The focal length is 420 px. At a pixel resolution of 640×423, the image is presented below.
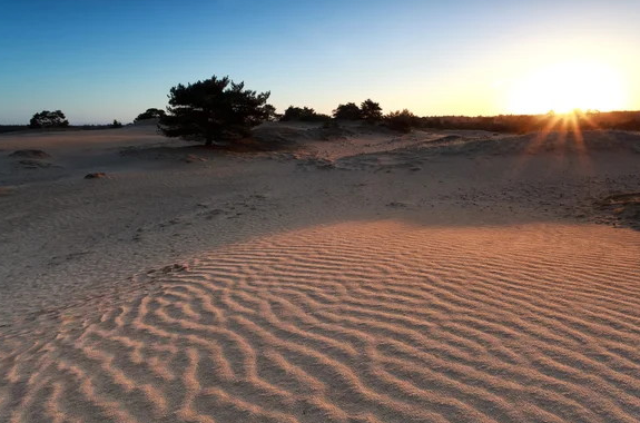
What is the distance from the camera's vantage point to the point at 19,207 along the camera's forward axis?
12.1 m

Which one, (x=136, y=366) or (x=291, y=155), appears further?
(x=291, y=155)

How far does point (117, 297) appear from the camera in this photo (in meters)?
5.38

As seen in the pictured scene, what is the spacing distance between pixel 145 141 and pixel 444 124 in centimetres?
2808

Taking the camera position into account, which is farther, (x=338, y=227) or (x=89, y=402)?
(x=338, y=227)

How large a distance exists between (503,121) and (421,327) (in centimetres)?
4154

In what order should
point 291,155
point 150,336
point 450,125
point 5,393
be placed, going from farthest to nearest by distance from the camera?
point 450,125 → point 291,155 → point 150,336 → point 5,393

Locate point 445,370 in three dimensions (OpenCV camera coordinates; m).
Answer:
(0.89, 1.12, 2.99)

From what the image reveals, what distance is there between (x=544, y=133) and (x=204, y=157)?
14.9m

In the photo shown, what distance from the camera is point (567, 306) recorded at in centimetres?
398

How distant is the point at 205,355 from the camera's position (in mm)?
3455

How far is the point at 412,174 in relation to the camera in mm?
14947

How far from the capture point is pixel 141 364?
11.2 ft

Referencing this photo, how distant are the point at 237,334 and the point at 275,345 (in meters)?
0.46

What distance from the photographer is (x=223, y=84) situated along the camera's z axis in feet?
70.5

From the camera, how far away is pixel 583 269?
203 inches

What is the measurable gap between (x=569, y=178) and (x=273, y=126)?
23.6 m

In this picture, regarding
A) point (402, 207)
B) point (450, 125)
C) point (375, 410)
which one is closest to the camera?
point (375, 410)

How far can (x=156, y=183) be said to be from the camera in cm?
1500

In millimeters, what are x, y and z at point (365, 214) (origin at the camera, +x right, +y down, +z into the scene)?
(1094, 66, 10142)

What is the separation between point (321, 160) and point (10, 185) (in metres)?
11.5

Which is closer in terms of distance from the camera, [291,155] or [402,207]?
[402,207]

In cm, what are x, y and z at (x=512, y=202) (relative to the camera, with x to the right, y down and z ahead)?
(499, -25, 1095)
